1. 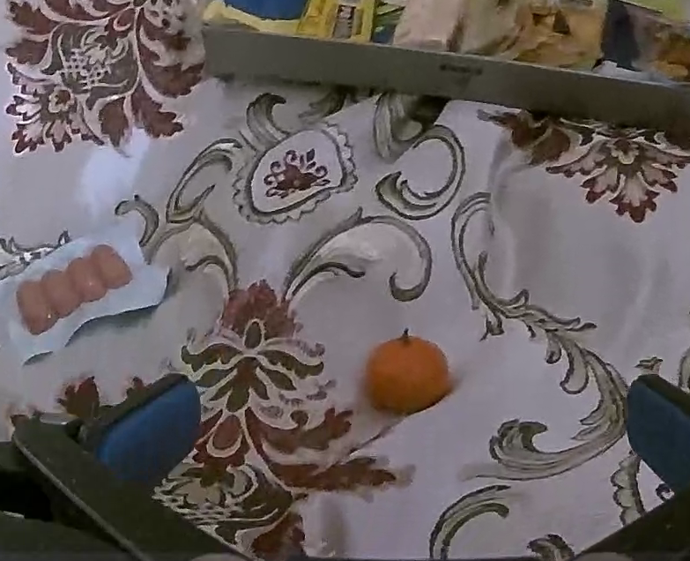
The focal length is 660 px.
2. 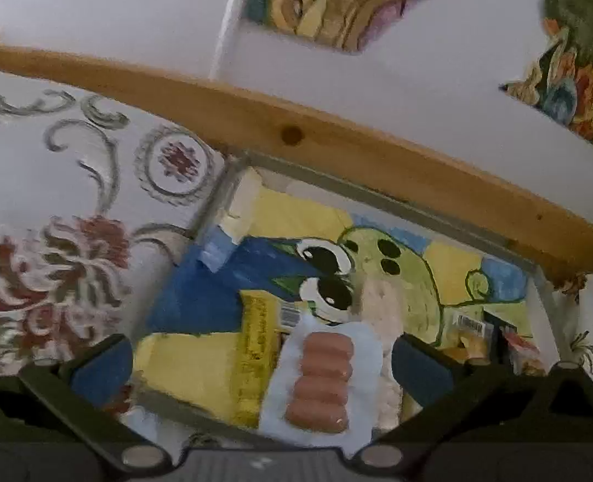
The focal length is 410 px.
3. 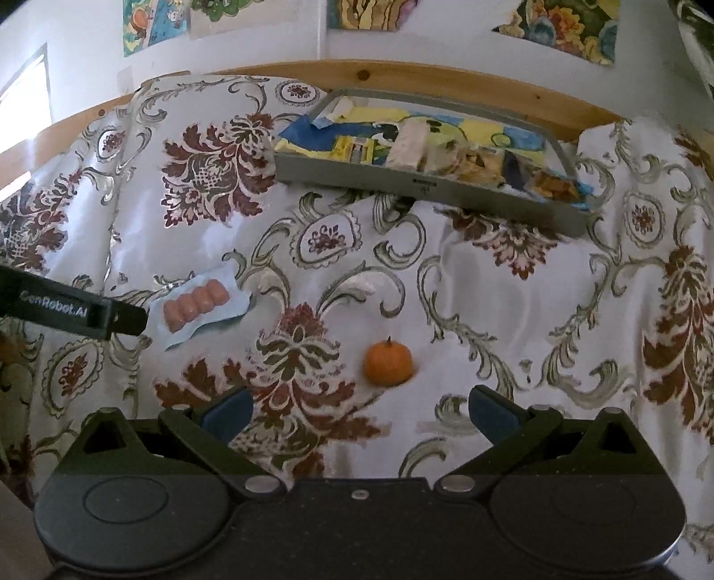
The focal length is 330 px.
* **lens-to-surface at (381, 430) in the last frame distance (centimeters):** 20.6
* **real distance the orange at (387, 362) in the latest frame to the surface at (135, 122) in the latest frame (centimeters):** 44.3
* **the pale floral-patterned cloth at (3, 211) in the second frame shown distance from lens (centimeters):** 20.3
